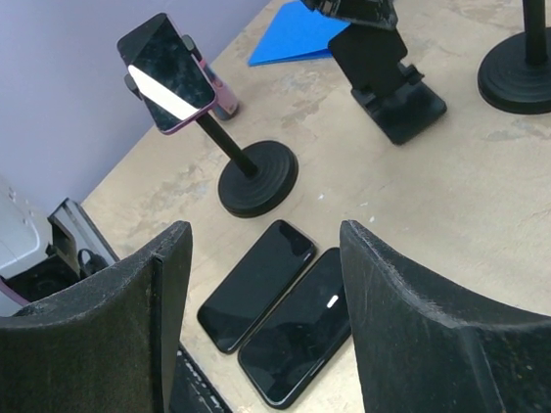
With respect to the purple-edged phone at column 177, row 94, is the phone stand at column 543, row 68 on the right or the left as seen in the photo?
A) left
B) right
B)
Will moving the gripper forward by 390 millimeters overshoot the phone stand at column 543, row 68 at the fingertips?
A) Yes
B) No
A)
